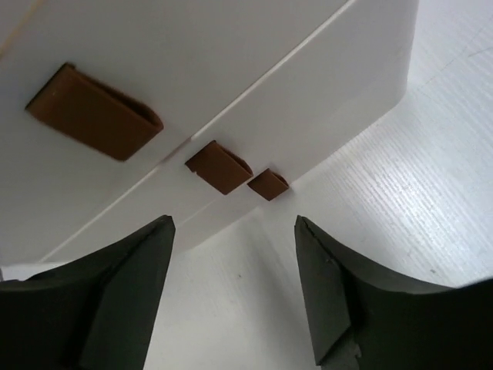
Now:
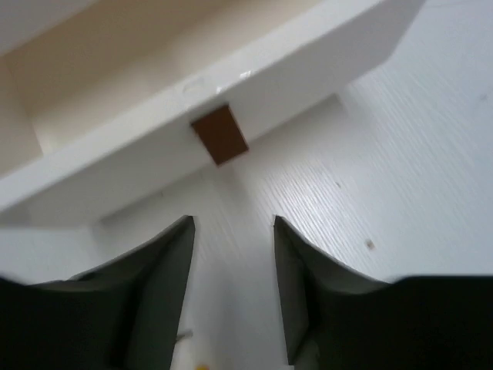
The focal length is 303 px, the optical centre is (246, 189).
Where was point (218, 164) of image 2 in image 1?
moved
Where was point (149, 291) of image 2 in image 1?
on the gripper
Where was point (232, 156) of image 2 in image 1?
moved
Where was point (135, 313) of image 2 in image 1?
on the gripper
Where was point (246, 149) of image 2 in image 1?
moved
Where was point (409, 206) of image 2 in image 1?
out of view
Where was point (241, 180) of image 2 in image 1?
hidden
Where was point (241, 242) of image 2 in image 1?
hidden
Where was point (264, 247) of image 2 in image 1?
hidden
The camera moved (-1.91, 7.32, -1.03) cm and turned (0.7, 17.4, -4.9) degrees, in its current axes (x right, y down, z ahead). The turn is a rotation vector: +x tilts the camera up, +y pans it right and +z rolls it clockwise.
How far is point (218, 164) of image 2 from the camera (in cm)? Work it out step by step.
Same point in image 1: it moved, so can't triangulate
Depth by eye ≈ 16.3 cm
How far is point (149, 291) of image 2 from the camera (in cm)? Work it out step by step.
Same point in image 1: it moves with the camera, so can't triangulate
Depth by eye ≈ 8.2 cm
